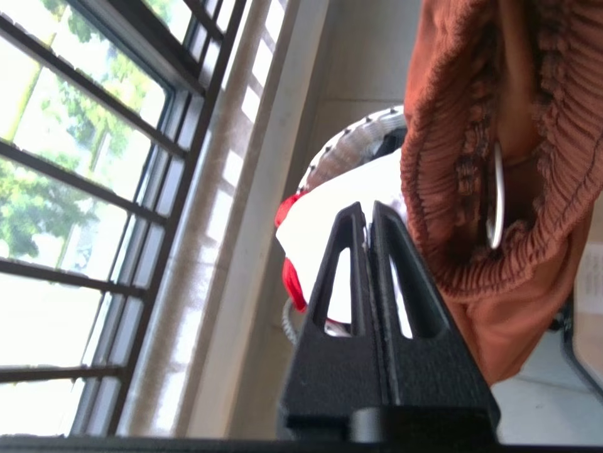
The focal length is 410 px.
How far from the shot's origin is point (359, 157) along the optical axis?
65.0cm

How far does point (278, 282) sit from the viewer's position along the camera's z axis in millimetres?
1052

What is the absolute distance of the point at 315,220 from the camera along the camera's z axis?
532mm

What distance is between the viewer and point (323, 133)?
111.3 cm

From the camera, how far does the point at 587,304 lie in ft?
1.789
